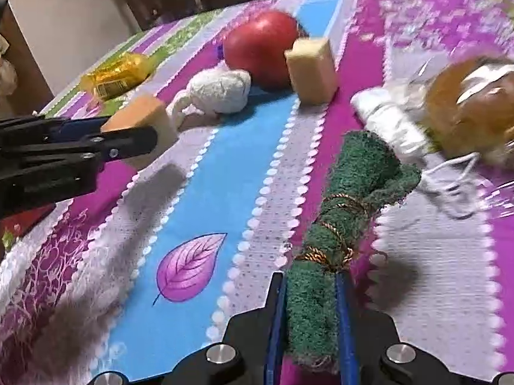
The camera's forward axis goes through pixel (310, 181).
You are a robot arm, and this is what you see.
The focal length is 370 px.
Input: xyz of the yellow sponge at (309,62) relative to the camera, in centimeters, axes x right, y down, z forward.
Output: (-0.1, -9.6, 26.7)
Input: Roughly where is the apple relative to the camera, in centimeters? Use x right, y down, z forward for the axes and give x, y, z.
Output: (-4.7, -12.3, 29.8)
